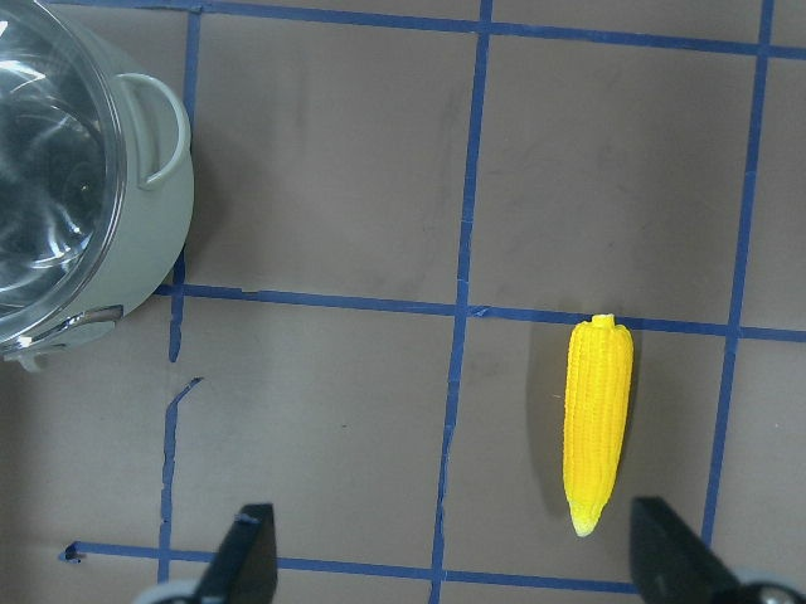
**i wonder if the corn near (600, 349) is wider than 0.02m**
Yep

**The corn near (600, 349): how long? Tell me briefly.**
0.185m, roughly.

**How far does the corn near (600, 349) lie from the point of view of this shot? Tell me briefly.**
Estimated at 0.457m.

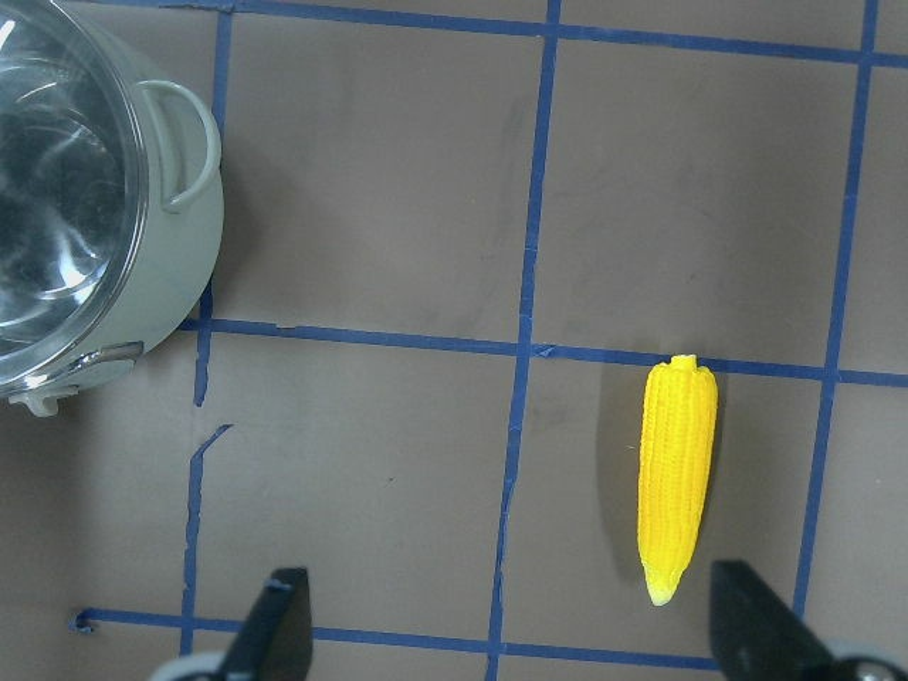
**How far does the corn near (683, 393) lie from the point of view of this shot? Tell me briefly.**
Estimated at 0.456m.

